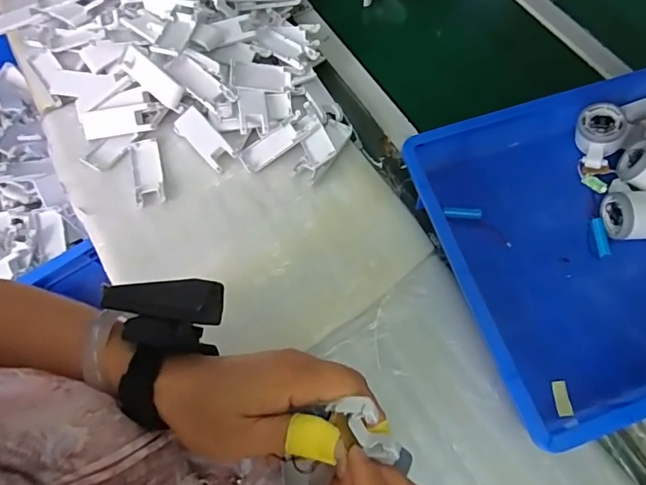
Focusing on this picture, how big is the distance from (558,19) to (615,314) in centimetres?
50.5

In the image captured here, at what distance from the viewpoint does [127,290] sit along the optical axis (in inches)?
12.59

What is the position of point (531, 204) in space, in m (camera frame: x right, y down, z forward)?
(0.276, -0.052, 0.602)

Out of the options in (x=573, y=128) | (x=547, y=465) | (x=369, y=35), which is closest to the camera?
(x=547, y=465)

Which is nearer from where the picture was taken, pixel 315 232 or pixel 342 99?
pixel 315 232

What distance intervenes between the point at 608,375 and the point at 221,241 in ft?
1.565

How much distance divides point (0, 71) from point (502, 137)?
2.917 ft

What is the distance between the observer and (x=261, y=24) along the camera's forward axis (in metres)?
0.691

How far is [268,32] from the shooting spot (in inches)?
26.87

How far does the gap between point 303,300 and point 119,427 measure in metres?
0.301

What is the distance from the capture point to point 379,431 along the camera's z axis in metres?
0.292

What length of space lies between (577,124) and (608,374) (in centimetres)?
31.4

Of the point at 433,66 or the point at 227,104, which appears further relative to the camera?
the point at 433,66

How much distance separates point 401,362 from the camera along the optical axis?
0.543 m

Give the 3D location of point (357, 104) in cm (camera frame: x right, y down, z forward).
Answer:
(5.2, -20.4, 67.1)

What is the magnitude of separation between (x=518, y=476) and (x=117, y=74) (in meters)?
0.707

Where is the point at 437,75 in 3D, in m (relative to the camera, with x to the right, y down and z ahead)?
(0.248, -0.362, 0.968)

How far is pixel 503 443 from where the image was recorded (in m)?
0.511

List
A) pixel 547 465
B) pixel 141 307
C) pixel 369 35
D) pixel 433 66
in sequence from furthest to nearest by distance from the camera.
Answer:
pixel 433 66
pixel 369 35
pixel 547 465
pixel 141 307

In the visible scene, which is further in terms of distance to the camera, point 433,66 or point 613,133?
point 433,66

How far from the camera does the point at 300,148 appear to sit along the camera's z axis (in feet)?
2.110

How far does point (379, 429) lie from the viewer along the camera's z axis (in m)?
0.293

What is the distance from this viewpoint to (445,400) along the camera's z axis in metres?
0.528
